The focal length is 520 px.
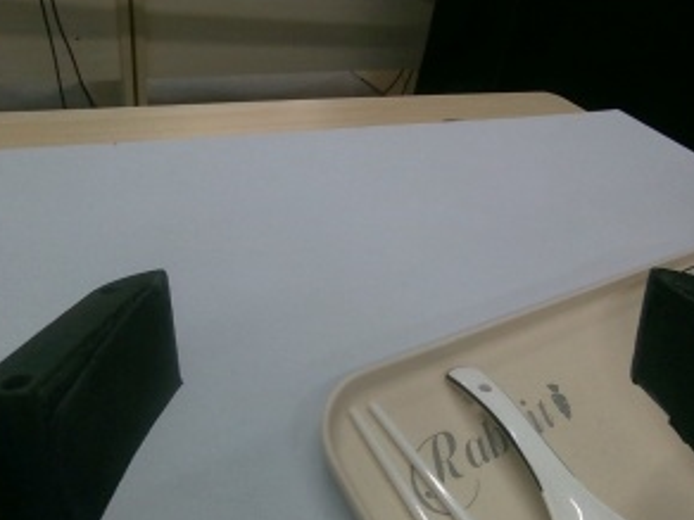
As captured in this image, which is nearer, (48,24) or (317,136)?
(317,136)

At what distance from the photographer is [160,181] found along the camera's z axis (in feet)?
1.082

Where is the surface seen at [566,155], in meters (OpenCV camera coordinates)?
(0.217, -0.103, 0.503)

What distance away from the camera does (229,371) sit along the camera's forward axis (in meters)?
0.231

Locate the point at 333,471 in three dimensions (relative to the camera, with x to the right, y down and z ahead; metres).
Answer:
(-0.005, 0.080, 0.195)

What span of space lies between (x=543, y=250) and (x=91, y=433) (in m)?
0.342

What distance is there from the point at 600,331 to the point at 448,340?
0.108 m

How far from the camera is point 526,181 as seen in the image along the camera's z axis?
17.28 inches

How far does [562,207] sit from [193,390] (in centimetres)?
32.6

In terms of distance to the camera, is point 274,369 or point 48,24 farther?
point 48,24

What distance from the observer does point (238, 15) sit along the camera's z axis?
145.6 cm

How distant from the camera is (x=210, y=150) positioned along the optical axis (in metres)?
0.370

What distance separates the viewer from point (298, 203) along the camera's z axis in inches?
13.51

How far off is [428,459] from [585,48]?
1.322m

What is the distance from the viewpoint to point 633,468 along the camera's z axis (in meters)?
0.232

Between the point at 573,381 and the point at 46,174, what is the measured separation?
0.325 m

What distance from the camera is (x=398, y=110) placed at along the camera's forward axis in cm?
56.2

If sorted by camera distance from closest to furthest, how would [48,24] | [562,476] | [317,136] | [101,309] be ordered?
[101,309], [562,476], [317,136], [48,24]

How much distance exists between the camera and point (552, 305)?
0.974 feet

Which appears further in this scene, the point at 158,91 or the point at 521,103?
the point at 158,91

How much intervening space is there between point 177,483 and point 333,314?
11.3 cm

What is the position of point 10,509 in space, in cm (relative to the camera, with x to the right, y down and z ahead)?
(-3.9, 2.9, 6.1)

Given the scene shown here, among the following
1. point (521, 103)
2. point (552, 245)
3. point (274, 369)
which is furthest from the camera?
point (521, 103)
